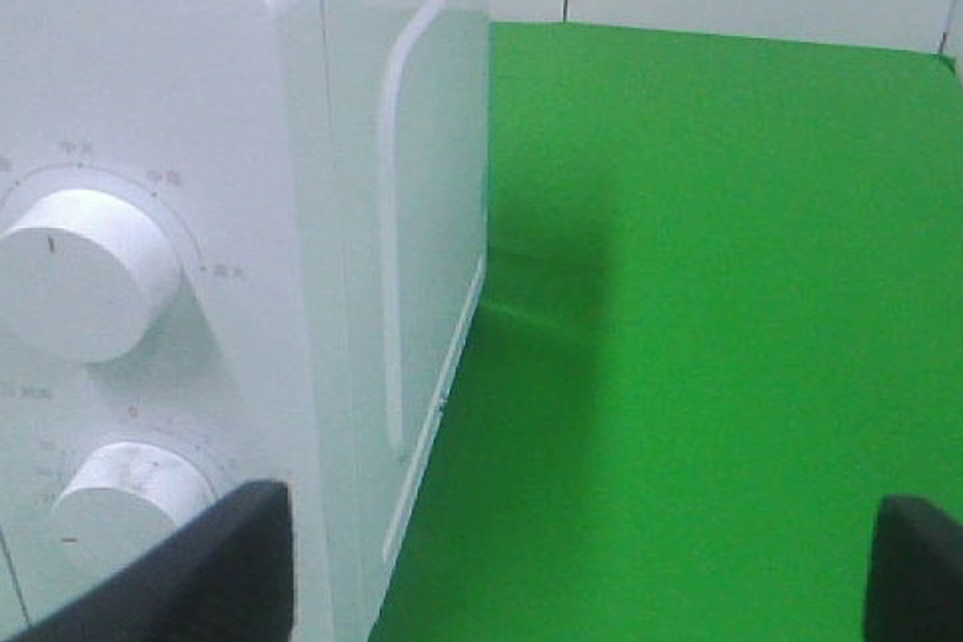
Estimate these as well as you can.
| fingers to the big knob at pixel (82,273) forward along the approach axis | 0.109 metres |
